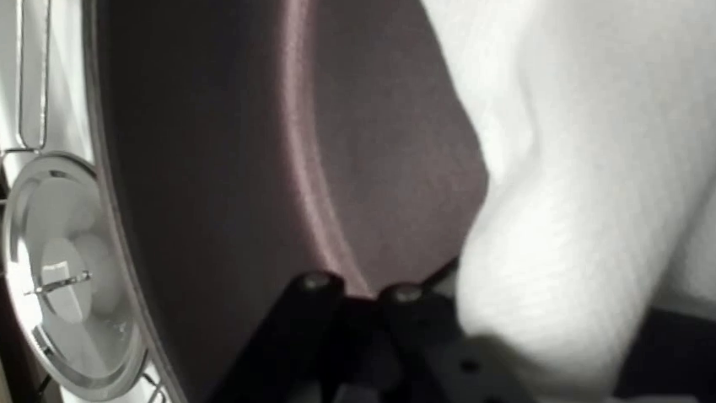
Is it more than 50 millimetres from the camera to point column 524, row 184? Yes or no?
yes
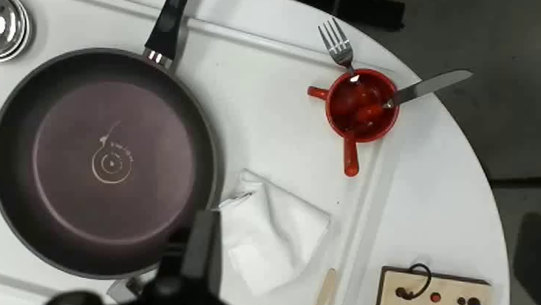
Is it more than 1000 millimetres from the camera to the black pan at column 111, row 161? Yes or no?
no
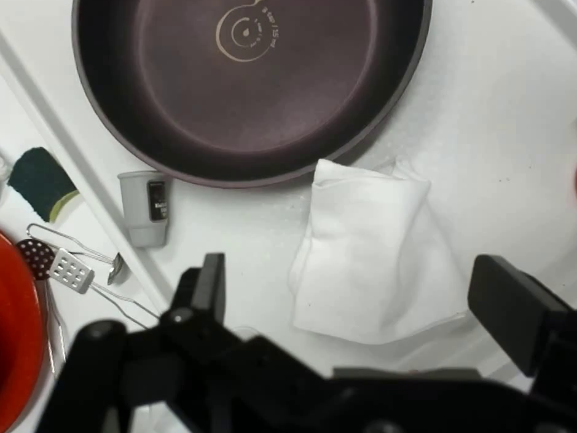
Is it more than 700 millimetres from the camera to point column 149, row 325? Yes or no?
no
